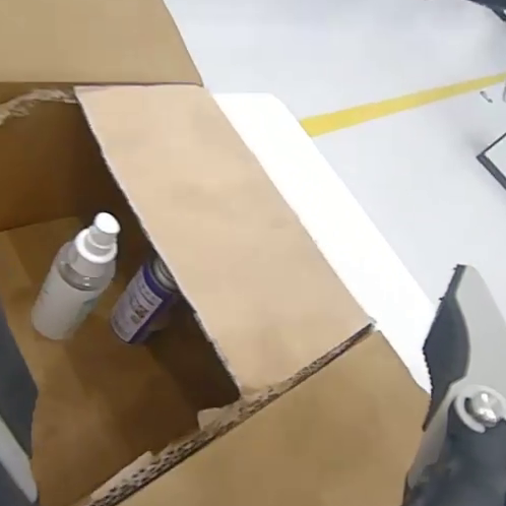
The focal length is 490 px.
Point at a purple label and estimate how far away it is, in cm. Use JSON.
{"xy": [139, 308], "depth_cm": 36.4}
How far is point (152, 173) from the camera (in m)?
0.32
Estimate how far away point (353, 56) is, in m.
2.65
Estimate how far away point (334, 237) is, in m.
0.65
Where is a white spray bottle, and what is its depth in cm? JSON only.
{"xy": [71, 278], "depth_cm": 31.0}
